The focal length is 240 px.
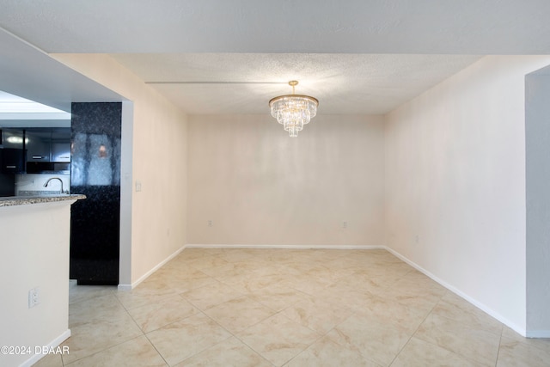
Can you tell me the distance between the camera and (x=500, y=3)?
127 cm

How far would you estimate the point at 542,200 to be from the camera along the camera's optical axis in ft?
6.59

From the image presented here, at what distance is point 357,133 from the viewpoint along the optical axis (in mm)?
4680

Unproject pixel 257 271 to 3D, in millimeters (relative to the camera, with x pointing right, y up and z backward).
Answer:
(-254, -1262, -3488)

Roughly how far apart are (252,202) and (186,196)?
4.19 ft

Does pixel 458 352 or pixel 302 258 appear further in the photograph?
pixel 302 258

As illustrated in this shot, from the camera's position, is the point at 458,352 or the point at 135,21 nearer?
the point at 135,21

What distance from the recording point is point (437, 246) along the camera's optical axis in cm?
312

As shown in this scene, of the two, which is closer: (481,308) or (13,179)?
(481,308)

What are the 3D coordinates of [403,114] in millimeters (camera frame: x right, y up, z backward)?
(2111, 1130, -3980)

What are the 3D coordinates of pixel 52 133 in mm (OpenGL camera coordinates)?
(-4113, 923, -4484)

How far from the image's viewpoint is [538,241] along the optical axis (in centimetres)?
200

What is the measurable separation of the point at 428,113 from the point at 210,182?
3.76 meters

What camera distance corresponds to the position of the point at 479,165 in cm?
249

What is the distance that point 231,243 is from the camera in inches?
185

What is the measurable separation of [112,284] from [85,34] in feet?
8.80

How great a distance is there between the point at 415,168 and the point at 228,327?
3306 millimetres

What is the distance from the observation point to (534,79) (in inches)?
79.8

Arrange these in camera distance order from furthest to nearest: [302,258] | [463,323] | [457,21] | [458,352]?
[302,258] → [463,323] → [458,352] → [457,21]

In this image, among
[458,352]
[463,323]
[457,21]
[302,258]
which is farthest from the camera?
[302,258]

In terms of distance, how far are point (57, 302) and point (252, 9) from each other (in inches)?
97.7

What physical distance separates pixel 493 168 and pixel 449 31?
4.99 feet

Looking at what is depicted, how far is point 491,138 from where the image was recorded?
7.70 feet
